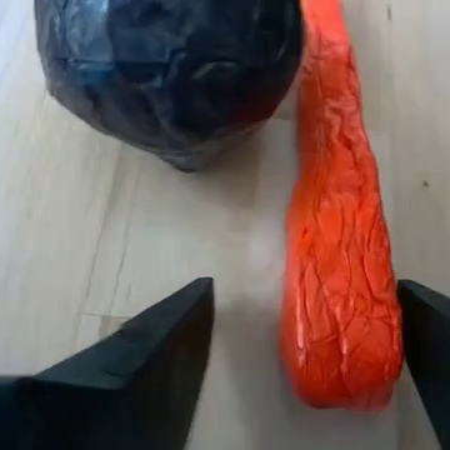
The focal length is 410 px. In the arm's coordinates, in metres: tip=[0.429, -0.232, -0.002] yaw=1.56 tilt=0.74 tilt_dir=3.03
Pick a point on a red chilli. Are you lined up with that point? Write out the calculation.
Red chilli: at (341, 251)
Going straight down, the gripper lands at: (312, 299)
Error right in the image ~ 0.004 m
Error up in the image ~ 0.007 m
Image right, in the arm's axes = (cos(yaw), sin(yaw)) = (cos(1.56), sin(1.56)) = (0.011, 1.000)
Image up, in the arm's axes = (-sin(yaw), cos(yaw)) = (-1.000, 0.011)
Move = error right * image right + error up * image up = 0.004 * (0.011, 1.000) + 0.007 * (-1.000, 0.011) = (-0.007, 0.004) m
Target = tip + move = (0.429, -0.232) + (-0.007, 0.004) = (0.422, -0.228) m
Length of the move = sqrt((-0.007)**2 + 0.004**2) = 0.008 m
Lined up (within 0.02 m)? 0.008 < 0.02, so yes
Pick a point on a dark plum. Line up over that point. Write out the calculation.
Dark plum: at (166, 68)
Going straight down, the gripper lands at: (312, 299)
Error right in the image ~ -0.035 m
Error up in the image ~ 0.034 m
Image right, in the arm's axes = (cos(yaw), sin(yaw)) = (cos(1.56), sin(1.56)) = (0.011, 1.000)
Image up, in the arm's axes = (-sin(yaw), cos(yaw)) = (-1.000, 0.011)
Move = error right * image right + error up * image up = -0.035 * (0.011, 1.000) + 0.034 * (-1.000, 0.011) = (-0.034, -0.035) m
Target = tip + move = (0.429, -0.232) + (-0.034, -0.035) = (0.395, -0.267) m
Length of the move = sqrt((-0.034)**2 + (-0.035)**2) = 0.049 m
Lined up already (within 0.02 m)? 0.049 >= 0.02, so no
